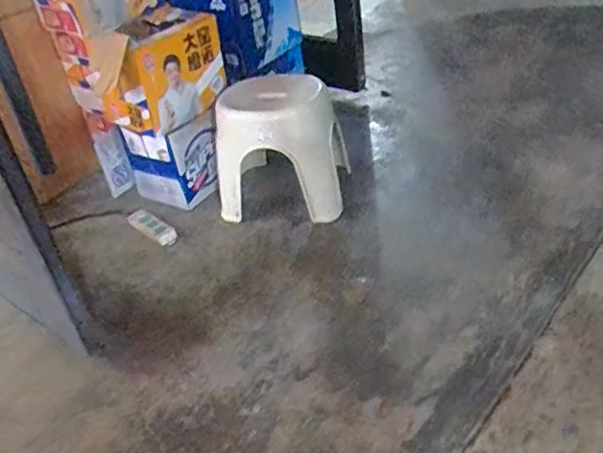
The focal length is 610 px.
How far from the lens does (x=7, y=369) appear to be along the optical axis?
4.392ft

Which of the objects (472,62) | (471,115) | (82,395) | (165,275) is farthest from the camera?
(472,62)

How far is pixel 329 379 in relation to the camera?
1210 millimetres

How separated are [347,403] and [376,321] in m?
0.23

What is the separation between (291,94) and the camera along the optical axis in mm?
1564

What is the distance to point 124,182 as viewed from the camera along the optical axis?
1.86 meters

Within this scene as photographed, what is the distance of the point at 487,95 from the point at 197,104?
1046 mm

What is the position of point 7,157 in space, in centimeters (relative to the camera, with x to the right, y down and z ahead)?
(-50.2, -11.7, 104.0)

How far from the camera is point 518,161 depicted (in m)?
1.76

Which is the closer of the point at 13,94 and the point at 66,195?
the point at 13,94

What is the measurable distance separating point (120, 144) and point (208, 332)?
27.95 inches

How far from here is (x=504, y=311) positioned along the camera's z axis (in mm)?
1290

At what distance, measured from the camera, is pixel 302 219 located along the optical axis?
1647 millimetres

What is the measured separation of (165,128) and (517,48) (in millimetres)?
1562

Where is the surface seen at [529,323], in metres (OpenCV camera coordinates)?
(0.472, 0.202, 1.263)

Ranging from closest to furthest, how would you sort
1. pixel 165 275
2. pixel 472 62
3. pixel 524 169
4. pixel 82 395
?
pixel 82 395
pixel 165 275
pixel 524 169
pixel 472 62

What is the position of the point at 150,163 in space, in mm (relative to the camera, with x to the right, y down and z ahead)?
(-437, -182, 1762)

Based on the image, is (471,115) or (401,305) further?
(471,115)

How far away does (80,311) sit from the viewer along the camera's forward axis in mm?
1253

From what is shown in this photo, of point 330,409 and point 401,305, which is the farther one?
point 401,305

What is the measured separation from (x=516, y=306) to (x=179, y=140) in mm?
999

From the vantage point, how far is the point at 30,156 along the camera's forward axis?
1.24m

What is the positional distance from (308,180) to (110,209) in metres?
0.67
